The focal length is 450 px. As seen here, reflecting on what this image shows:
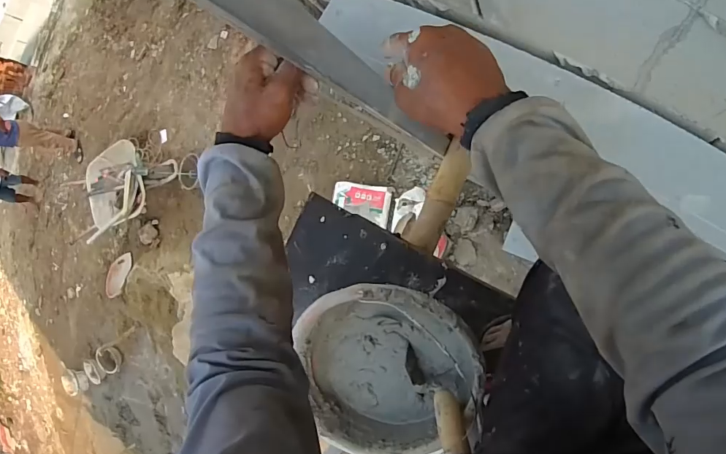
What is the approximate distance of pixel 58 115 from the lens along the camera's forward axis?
468.0 cm

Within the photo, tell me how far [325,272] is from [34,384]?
7.556 metres

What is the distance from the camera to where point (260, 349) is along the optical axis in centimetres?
34.8

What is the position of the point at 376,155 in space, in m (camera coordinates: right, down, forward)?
(0.085, -0.472, 2.940)

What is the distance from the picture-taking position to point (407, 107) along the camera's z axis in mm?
314

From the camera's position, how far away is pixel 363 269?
819 millimetres

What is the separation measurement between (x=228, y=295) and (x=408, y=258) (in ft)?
1.559

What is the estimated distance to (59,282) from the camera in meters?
4.731

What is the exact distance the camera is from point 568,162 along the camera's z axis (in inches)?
9.45

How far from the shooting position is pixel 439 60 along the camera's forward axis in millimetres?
288

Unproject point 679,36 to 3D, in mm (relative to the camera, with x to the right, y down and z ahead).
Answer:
(239, -140, 257)

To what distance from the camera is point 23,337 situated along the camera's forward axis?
5348 millimetres

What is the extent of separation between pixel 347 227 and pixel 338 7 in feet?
1.365

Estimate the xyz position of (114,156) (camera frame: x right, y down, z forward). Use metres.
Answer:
(-2.161, -0.533, 3.426)

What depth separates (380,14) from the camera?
1.648 feet

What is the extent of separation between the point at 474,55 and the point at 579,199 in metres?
0.137

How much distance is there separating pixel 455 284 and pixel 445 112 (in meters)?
0.509
